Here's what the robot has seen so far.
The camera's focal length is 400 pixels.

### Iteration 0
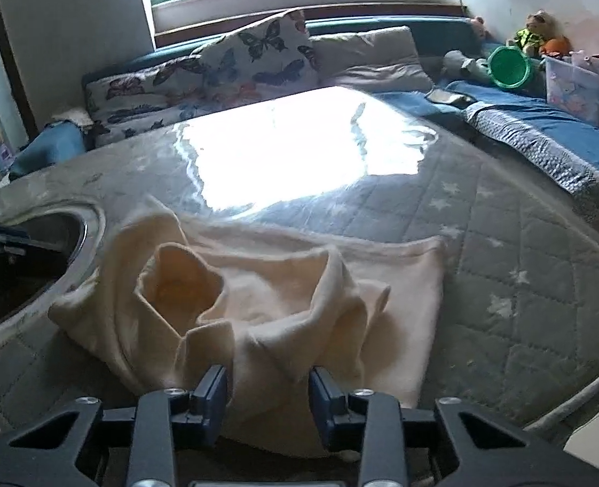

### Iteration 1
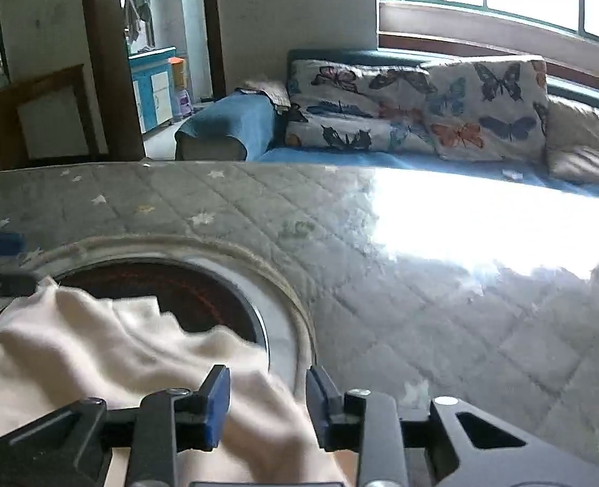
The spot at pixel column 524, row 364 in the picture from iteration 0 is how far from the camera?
20.9cm.

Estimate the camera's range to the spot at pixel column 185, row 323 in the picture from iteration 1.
25.8cm.

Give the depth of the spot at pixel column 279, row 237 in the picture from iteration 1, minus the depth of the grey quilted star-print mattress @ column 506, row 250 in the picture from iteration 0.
4.8cm.

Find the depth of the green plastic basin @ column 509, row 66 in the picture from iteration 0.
173.9cm.

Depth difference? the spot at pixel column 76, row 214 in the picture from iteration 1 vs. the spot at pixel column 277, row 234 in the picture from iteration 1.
5.8cm.

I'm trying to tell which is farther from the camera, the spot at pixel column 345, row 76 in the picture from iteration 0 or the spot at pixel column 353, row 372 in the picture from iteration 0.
The spot at pixel column 345, row 76 in the picture from iteration 0.

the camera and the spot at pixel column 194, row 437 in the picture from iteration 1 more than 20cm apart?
No.

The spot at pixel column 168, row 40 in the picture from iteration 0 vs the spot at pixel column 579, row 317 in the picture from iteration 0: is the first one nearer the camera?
No.

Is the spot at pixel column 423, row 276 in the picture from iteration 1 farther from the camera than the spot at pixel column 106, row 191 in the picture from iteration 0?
No.

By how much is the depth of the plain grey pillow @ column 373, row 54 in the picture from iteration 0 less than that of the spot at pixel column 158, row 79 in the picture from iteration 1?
110.7cm.

